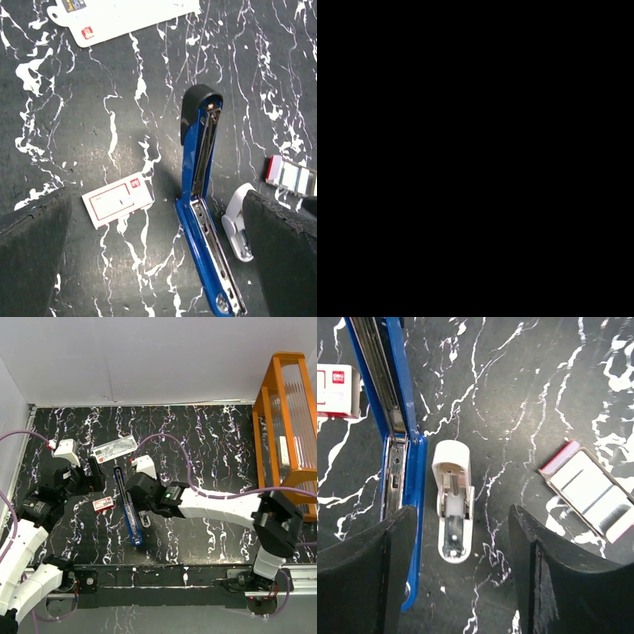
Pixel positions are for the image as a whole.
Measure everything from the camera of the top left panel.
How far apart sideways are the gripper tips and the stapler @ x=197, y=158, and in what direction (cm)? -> Right by 3.6 cm.
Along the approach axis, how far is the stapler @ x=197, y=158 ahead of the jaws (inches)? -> 3.5 in.
